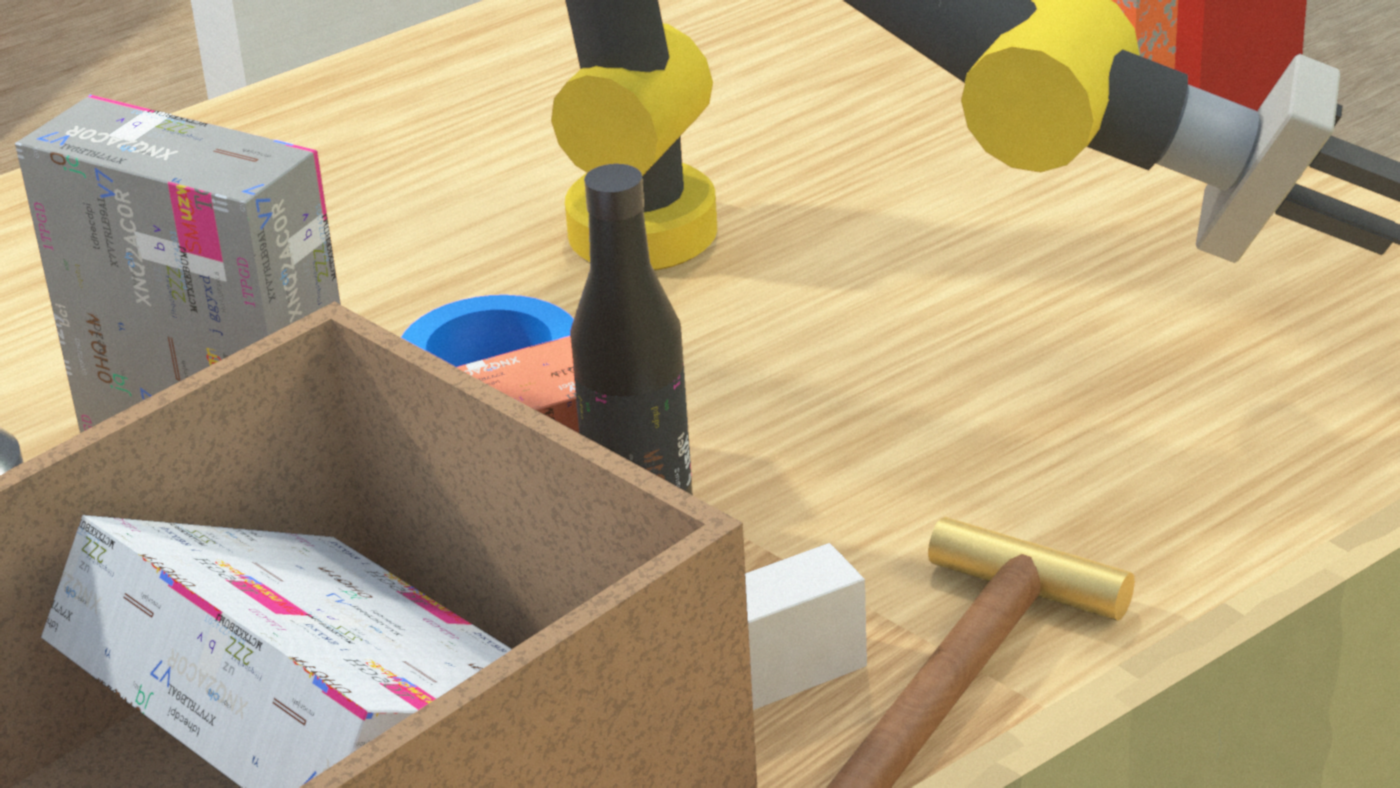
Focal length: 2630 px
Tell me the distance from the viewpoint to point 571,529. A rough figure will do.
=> 4 ft
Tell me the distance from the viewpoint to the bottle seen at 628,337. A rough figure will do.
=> 5 ft
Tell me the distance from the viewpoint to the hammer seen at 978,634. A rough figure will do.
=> 4 ft
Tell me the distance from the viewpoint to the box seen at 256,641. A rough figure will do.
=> 4 ft
